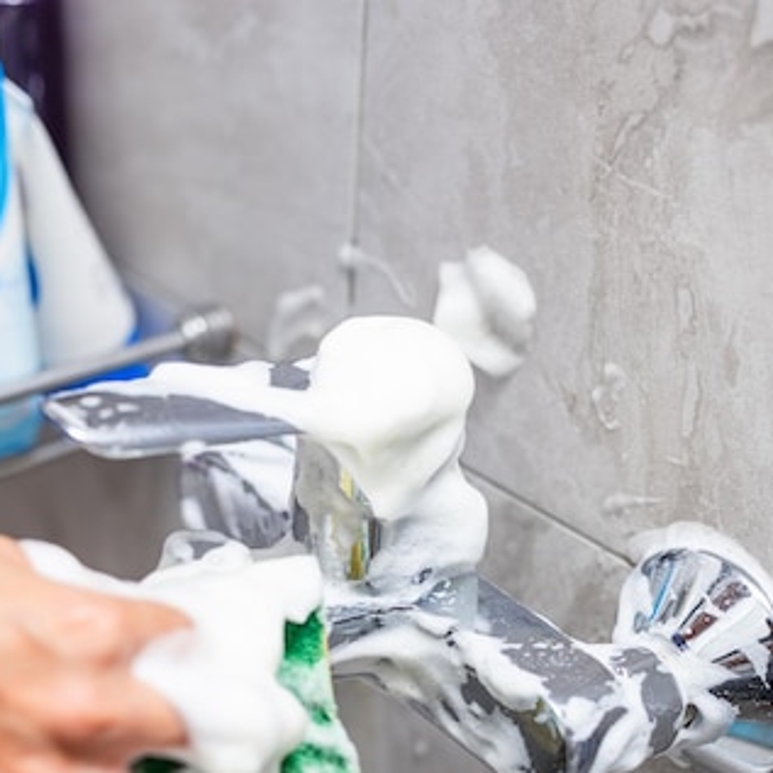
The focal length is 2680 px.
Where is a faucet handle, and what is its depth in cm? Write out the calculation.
Position in the image: (174, 410)
Edge pixels: (54, 423), (306, 386)
Size in the image = sqrt((306 - 54)^2 + (423 - 386)^2) = 255 px
Actual size ≈ 6.2 cm
Depth = focal length * actual size / size in the image = 2680 * 6.2 / 255 = 65.2 cm
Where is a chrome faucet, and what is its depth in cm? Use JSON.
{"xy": [471, 630], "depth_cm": 71.2}
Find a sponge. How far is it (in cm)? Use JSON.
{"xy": [227, 771], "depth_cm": 61.1}
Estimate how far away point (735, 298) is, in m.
0.698
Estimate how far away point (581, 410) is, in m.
0.760
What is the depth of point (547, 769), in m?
0.697
